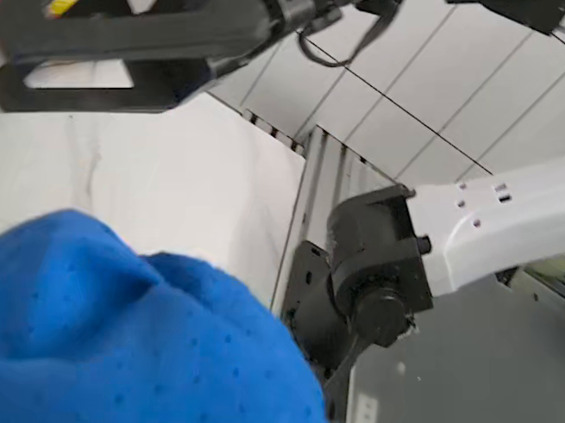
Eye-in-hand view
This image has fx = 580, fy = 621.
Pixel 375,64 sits 26 inches from the camera.
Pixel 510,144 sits 28 inches from the camera.
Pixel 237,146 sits 25 inches from the camera.
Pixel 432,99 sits 27 inches from the camera.
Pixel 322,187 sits 26 inches from the camera.
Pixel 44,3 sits 6 inches from the camera.
